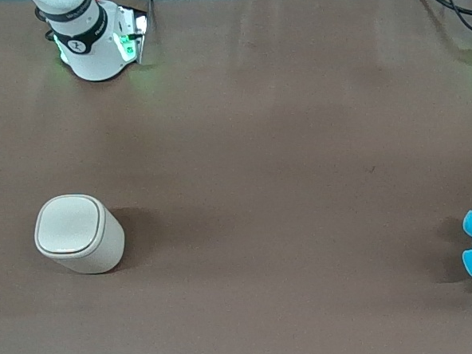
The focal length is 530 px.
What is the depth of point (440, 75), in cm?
128.2
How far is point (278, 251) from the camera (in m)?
1.129
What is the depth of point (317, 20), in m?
1.335
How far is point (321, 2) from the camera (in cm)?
135.1
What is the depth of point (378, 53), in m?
1.296
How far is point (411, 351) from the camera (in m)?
1.049
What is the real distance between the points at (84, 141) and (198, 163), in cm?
27.8
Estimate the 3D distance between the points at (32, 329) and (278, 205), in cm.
57.2
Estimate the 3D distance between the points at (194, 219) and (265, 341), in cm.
31.6
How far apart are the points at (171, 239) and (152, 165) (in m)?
0.192
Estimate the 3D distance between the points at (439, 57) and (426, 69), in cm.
4.7
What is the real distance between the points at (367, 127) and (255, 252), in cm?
39.9
